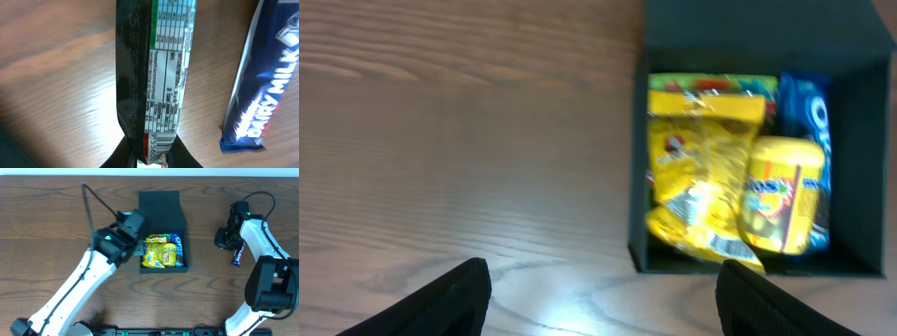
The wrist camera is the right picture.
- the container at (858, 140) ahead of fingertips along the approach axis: 17.8 centimeters.
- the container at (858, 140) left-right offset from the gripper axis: Right by 22.8 centimeters.
